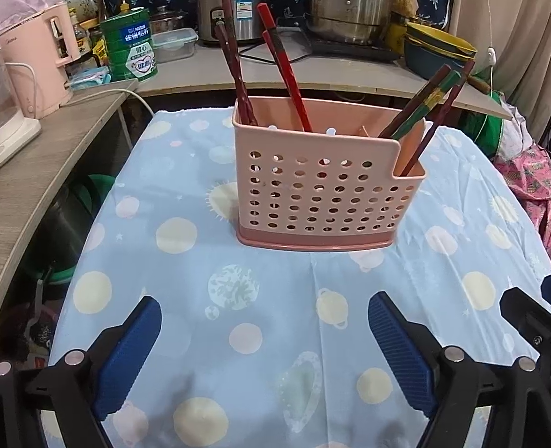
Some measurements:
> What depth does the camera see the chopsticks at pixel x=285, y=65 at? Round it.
approx. 19 cm
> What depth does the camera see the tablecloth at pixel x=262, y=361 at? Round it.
approx. 24 cm
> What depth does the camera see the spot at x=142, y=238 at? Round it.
approx. 31 cm
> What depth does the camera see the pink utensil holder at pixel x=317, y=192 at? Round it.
approx. 26 cm
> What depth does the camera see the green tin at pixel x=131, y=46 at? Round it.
approx. 52 cm
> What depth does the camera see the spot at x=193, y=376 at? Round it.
approx. 22 cm
